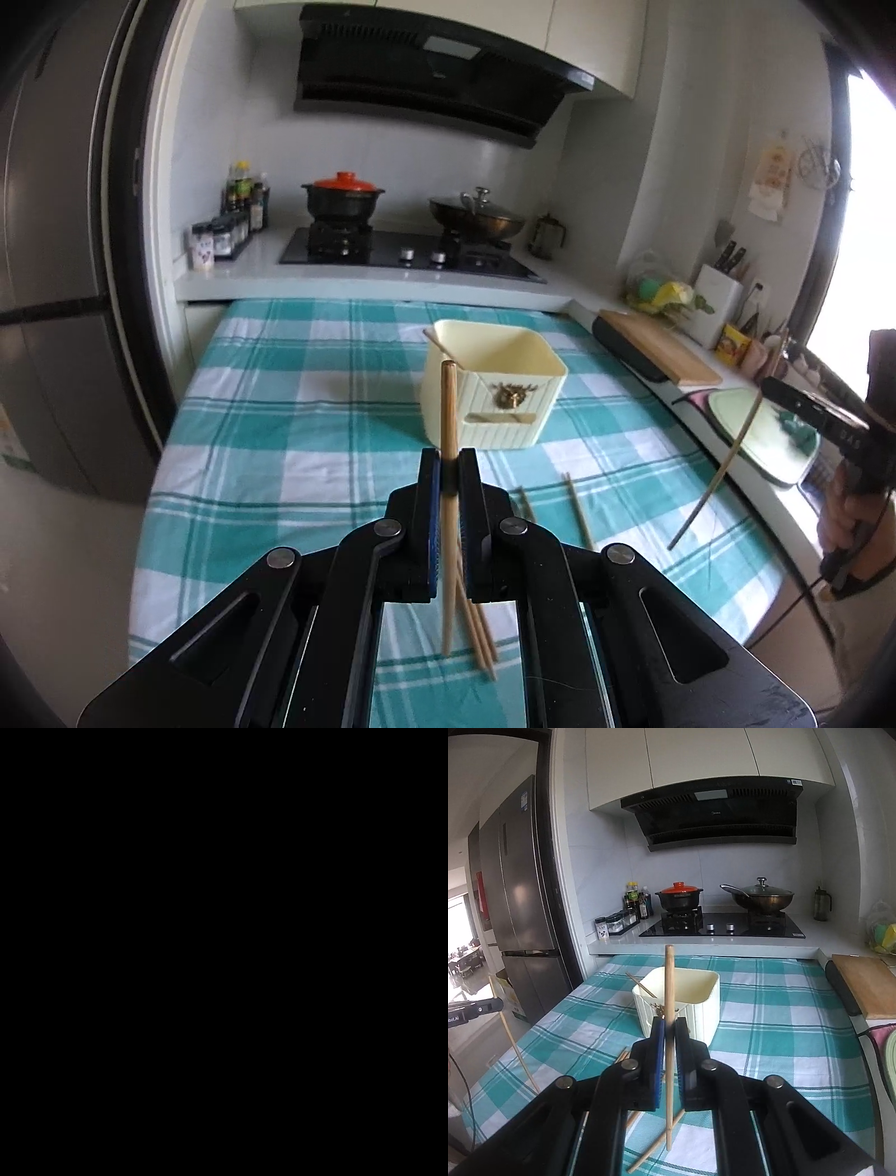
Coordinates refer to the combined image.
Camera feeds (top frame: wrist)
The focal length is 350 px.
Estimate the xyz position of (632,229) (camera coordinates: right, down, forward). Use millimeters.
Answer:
(616, -464, 952)

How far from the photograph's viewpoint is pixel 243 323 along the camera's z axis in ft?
1.956

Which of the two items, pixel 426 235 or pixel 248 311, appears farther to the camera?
pixel 426 235

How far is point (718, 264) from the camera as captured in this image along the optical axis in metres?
0.811

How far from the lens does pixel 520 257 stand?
4.085 feet

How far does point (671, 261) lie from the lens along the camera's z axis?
3.164 feet

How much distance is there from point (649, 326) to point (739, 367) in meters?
0.410

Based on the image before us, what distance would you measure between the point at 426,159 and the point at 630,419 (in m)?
1.106

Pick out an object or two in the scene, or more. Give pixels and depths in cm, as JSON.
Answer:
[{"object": "orange-lidded black pot", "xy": [344, 196], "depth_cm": 82.0}, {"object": "lidded wok", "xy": [476, 215], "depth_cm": 90.6}, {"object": "cream ribbed utensil box", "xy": [492, 392], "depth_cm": 39.4}, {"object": "teal-and-white checked cloth", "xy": [268, 426], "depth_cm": 40.6}]

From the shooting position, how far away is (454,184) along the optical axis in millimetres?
1200

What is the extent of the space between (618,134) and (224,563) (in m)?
1.462

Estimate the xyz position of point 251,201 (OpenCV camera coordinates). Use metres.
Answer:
(-0.635, -0.554, 0.902)

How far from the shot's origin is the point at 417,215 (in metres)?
1.230

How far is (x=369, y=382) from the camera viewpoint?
1.736 ft

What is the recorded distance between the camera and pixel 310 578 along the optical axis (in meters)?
0.061

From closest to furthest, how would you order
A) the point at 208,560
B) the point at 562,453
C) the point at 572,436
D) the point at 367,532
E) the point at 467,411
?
the point at 367,532, the point at 208,560, the point at 467,411, the point at 562,453, the point at 572,436

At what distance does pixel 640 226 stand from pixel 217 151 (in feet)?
4.400

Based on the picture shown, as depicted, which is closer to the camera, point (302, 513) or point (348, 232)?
point (302, 513)
